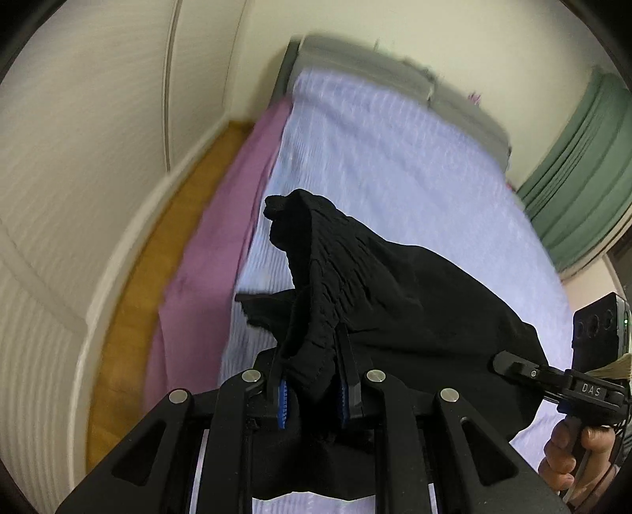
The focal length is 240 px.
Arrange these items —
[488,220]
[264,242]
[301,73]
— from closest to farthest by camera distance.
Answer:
1. [264,242]
2. [488,220]
3. [301,73]

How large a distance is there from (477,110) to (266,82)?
5.134ft

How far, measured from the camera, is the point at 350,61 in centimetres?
104.2

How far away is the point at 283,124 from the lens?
76.2 cm

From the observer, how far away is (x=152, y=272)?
83.0cm

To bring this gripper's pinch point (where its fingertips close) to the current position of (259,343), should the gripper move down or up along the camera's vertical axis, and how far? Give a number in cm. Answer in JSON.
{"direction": "down", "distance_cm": 6.2}

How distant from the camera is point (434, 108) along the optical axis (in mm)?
1183

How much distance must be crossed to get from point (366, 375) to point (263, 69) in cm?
186.9

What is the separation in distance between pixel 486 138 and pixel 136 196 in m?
2.17

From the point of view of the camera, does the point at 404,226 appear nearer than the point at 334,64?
Yes

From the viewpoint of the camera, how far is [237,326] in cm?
30.9

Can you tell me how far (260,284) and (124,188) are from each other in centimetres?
76.5

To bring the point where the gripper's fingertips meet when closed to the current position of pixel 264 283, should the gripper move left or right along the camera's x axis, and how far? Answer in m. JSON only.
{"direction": "left", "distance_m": 0.071}

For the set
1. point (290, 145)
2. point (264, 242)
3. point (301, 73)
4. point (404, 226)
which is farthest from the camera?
point (301, 73)

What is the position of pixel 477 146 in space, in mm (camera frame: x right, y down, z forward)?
(1146, -840, 1249)

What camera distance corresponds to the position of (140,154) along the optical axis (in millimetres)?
696

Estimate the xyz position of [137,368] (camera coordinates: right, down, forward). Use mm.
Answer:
(-600, 344, 618)

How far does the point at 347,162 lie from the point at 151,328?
84.8 cm

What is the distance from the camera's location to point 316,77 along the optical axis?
2.898 ft

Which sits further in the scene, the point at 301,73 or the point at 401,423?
the point at 301,73

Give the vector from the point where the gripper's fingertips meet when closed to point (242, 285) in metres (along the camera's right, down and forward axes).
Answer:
(-0.104, -0.008, 0.219)

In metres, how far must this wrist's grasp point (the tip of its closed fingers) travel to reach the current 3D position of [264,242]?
0.29

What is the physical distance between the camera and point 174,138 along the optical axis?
0.93 meters

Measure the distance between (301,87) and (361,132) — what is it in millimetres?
384

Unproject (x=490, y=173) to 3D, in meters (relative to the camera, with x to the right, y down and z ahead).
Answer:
(1.137, -0.602, 1.166)

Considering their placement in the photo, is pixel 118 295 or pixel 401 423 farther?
pixel 118 295

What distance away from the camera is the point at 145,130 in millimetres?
657
